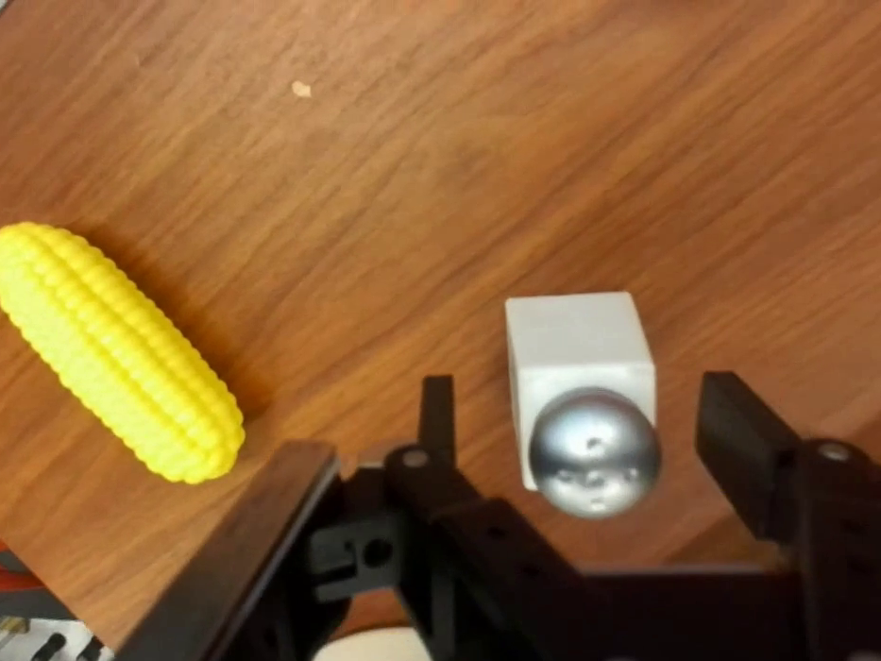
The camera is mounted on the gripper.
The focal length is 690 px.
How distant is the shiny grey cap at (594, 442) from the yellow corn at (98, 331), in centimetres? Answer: 13.8
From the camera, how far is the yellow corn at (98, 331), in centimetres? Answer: 18.9
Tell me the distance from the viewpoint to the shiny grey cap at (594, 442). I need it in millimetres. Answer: 137
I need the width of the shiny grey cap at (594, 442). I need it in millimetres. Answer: 26
